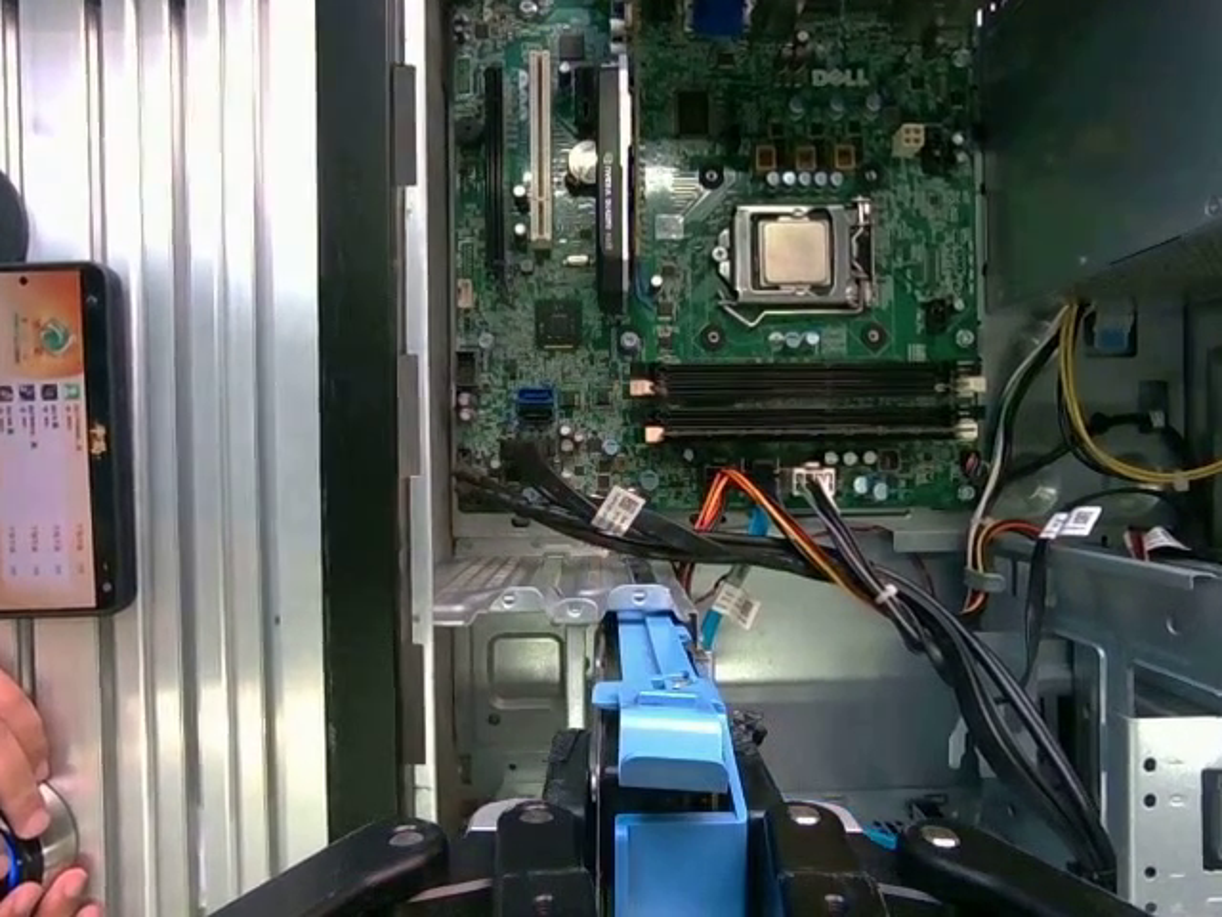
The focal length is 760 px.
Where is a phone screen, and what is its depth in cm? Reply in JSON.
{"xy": [46, 442], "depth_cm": 35.1}
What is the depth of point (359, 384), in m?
0.191
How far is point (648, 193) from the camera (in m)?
0.351
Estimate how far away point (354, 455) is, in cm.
19.1
